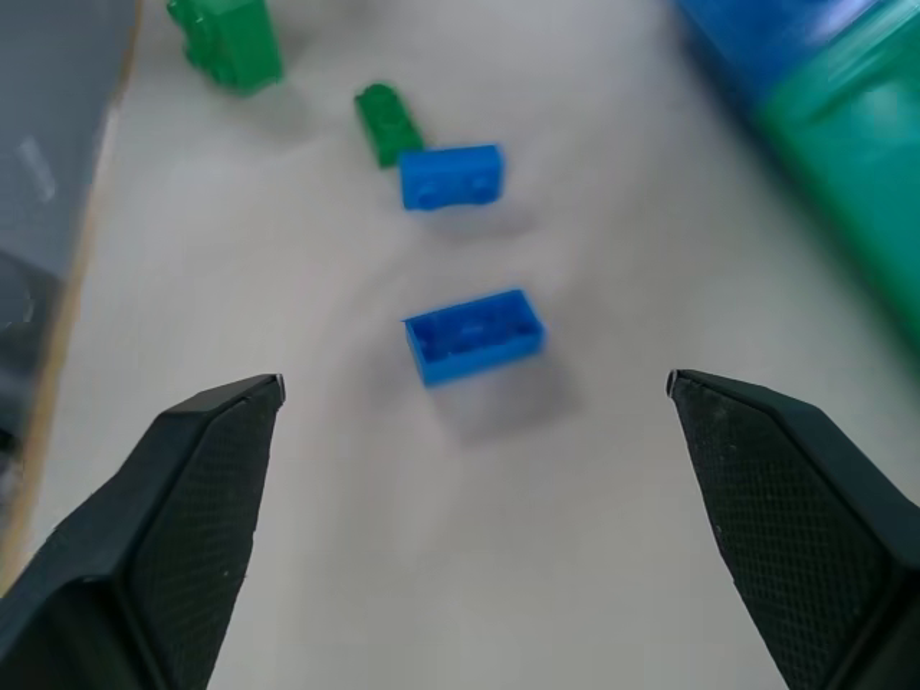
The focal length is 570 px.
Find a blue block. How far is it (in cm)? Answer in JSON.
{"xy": [465, 338], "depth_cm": 15.2}
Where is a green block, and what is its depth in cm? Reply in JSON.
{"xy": [232, 43], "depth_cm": 19.6}
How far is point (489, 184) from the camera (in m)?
0.182
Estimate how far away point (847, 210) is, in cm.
15.7
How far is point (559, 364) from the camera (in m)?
0.157
